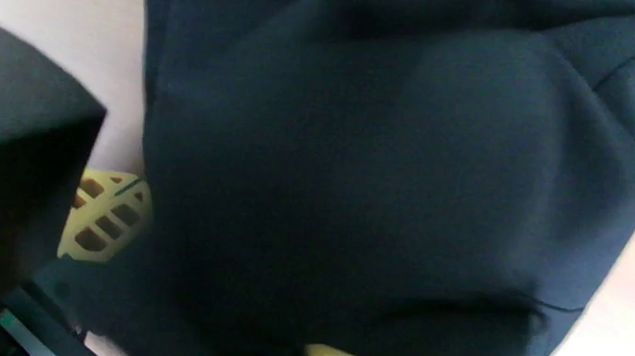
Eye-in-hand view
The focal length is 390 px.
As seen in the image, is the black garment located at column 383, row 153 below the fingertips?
No.
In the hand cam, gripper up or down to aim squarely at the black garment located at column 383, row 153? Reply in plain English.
Up from the camera's view.
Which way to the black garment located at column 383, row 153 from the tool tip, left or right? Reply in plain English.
Right for the black garment located at column 383, row 153.
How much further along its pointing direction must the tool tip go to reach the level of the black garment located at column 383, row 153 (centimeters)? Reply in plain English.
About 4.8 centimeters along the axis.
